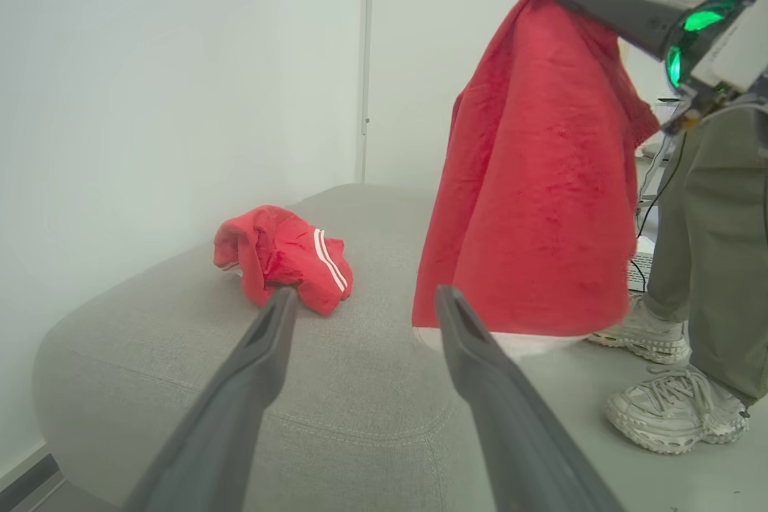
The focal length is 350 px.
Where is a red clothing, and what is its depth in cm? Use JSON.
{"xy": [284, 253], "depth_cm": 41.6}
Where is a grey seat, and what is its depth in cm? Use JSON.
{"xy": [369, 441], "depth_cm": 30.7}
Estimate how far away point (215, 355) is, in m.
0.369
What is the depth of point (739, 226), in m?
0.508
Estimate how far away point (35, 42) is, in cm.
44.1
